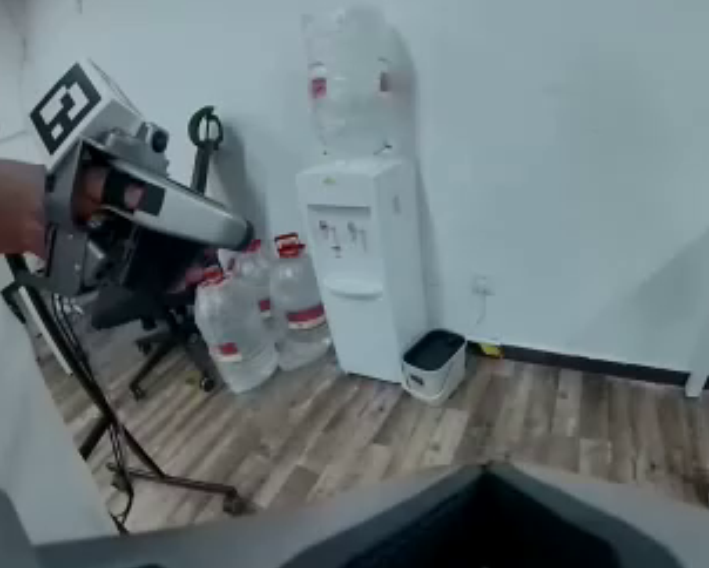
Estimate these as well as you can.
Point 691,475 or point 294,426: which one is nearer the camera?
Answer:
point 691,475
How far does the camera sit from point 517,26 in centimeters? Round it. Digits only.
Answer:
74
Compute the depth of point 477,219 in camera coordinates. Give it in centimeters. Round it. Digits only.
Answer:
105
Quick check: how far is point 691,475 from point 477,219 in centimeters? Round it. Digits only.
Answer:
104
